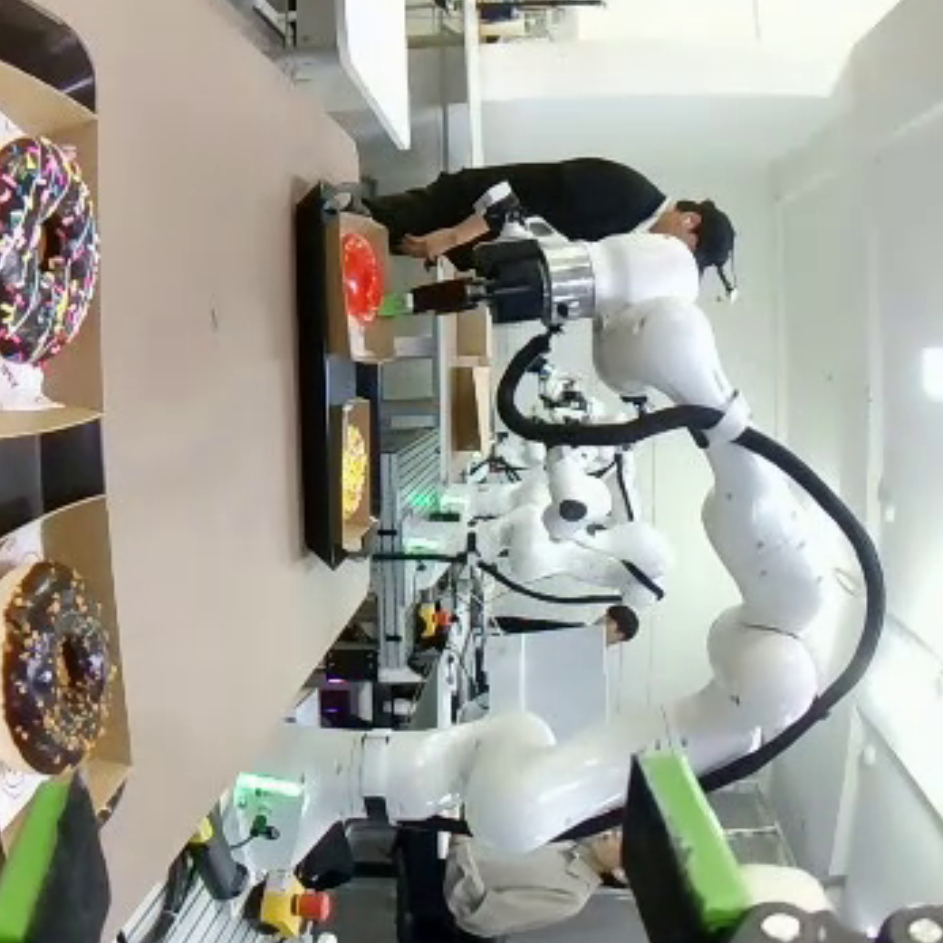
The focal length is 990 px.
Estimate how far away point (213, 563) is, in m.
0.721
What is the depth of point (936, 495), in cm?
325.5
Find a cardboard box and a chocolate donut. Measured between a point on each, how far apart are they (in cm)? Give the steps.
Cardboard box: at (354, 411), depth ≈ 105.2 cm
Chocolate donut: at (33, 221), depth ≈ 36.9 cm
Offset in the image plane ≈ 11.3 cm
Depth offset = 105.2 − 36.9 = 68.3 cm
Distance = √(offset in the image plane² + depth offset²) = √(11.3² + 68.3²) = 69.2 cm
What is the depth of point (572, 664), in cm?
288.7
